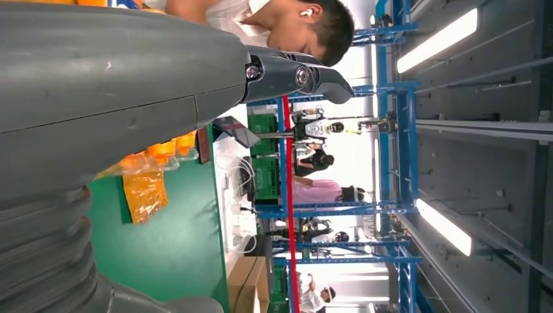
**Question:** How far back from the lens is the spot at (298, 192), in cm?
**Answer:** 240.5 cm

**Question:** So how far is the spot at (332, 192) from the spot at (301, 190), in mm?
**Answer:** 264 mm

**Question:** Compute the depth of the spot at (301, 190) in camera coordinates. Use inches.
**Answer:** 94.6 in

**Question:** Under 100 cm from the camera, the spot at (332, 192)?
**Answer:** nope

